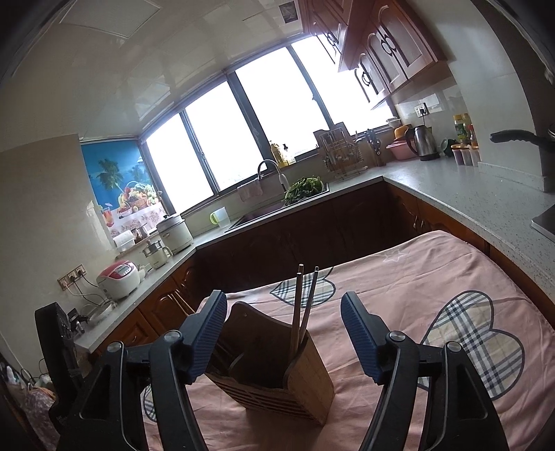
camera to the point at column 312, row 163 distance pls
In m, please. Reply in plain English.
The point at column 312, row 163 appears at a camera distance of 1.708 m.
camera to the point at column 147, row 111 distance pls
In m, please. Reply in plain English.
The point at column 147, row 111 appears at a camera distance of 1.663 m.
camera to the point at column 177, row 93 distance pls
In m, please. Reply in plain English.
The point at column 177, row 93 appears at a camera distance of 1.659 m.
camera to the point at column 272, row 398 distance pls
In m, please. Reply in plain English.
The point at column 272, row 398 appears at a camera distance of 0.191 m.
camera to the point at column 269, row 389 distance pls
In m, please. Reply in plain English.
The point at column 269, row 389 appears at a camera distance of 0.184 m.
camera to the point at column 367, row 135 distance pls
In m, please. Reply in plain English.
The point at column 367, row 135 appears at a camera distance of 1.408 m.
